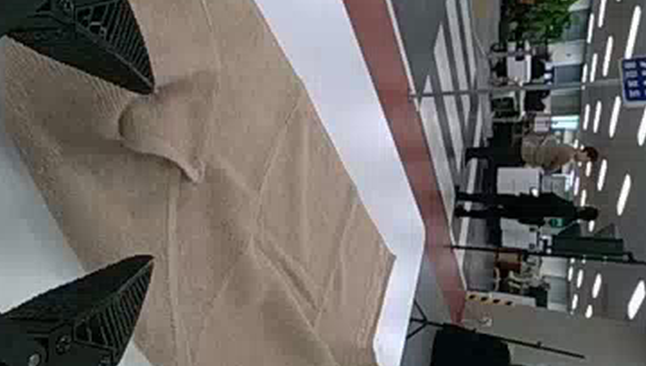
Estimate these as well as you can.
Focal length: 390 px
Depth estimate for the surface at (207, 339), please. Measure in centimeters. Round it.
33 cm.

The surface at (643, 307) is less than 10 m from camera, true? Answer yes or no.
Yes.

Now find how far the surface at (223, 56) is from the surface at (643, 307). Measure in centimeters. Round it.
861 cm.

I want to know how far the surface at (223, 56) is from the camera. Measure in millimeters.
318 mm.

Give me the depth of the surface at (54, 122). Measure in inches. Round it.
8 in.

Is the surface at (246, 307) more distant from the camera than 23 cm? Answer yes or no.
Yes.

